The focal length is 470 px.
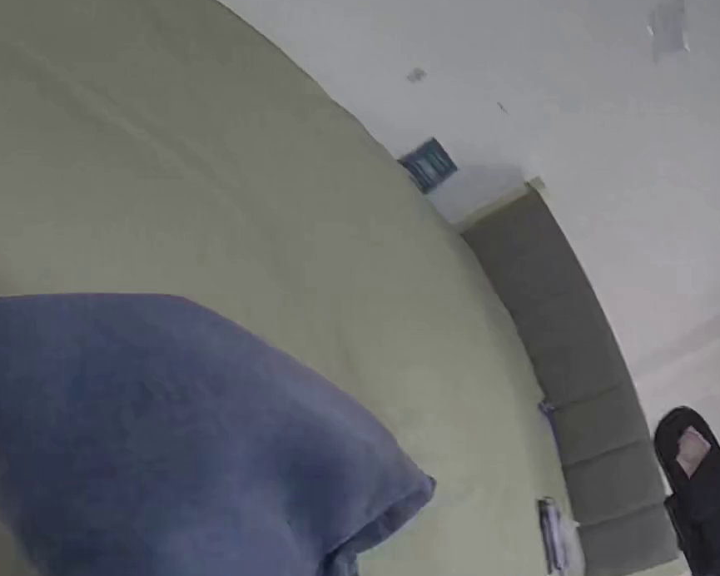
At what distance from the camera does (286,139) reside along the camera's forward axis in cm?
51.8

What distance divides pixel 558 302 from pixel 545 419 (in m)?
0.34

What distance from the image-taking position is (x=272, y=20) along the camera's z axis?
0.87 m

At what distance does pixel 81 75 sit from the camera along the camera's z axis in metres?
0.25

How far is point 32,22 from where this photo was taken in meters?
0.24

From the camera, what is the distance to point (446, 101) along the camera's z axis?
1.22 m

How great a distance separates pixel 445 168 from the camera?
1.45 m

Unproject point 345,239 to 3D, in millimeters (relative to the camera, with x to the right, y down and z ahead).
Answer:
(-14, -50, 495)

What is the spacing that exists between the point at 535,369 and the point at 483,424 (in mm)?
731

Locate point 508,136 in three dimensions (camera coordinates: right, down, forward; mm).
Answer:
(470, -464, 1406)

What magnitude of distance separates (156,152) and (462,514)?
42.8 centimetres

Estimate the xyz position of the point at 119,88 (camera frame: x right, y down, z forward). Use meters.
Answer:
(-0.148, -0.144, 0.278)

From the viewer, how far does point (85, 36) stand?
0.28 m

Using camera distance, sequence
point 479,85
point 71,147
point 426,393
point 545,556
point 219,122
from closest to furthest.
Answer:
point 71,147
point 219,122
point 426,393
point 545,556
point 479,85

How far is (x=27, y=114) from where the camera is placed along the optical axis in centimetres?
19.0

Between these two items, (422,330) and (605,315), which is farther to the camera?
(605,315)

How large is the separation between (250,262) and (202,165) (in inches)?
3.21

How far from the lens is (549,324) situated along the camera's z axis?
1353 mm

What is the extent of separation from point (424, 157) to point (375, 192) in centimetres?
66.6

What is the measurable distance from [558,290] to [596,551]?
72.2 centimetres

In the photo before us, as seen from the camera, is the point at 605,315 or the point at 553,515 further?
the point at 605,315

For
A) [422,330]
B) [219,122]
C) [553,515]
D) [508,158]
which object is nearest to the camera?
[219,122]

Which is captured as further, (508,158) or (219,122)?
(508,158)
